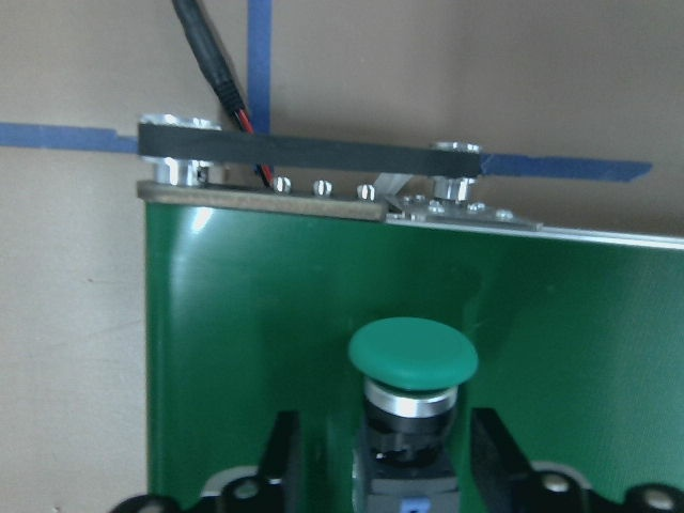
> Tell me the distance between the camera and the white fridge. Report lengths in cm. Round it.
Not in frame
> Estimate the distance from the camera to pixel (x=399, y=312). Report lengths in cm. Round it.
Roughly 18cm
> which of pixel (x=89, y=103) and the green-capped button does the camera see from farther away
Pixel (x=89, y=103)
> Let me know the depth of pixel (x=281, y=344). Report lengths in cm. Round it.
Roughly 18cm
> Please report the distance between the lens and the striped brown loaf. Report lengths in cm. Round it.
Not in the image
